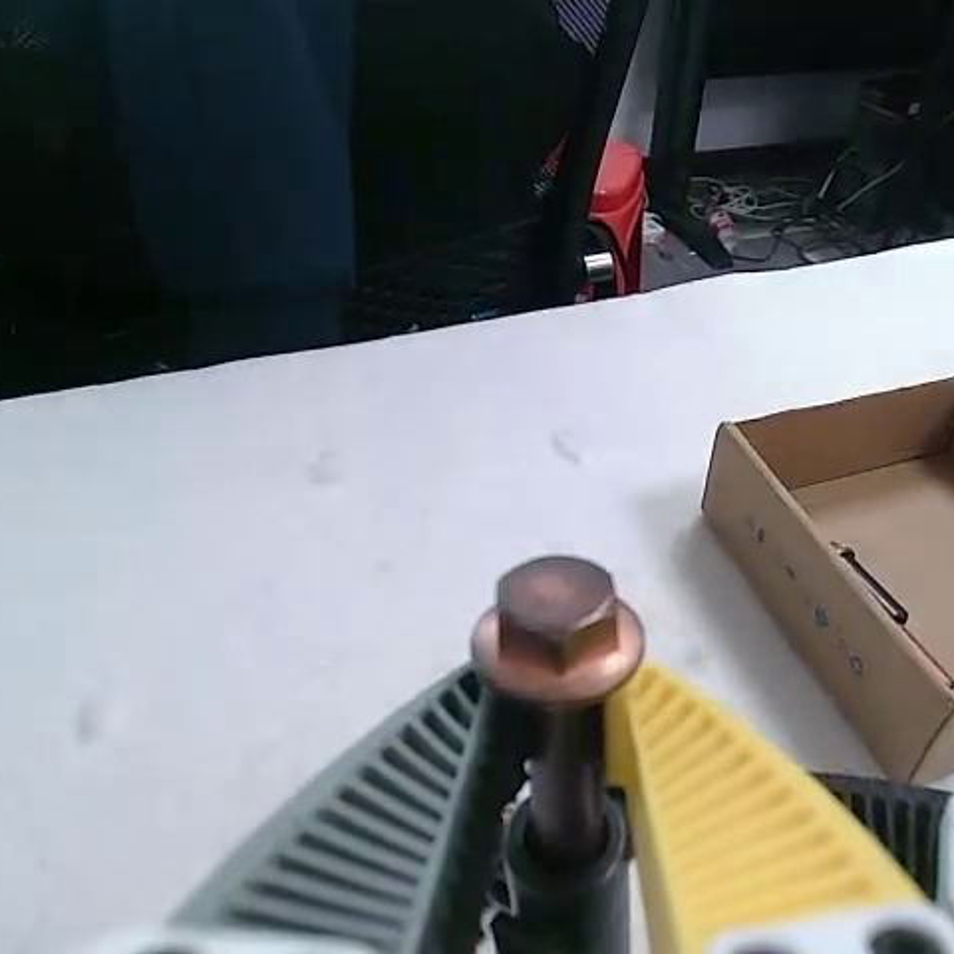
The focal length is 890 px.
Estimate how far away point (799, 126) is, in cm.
247.4
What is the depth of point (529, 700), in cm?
10.6
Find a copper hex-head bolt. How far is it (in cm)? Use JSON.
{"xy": [559, 640], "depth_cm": 10.4}
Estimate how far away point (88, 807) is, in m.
0.29
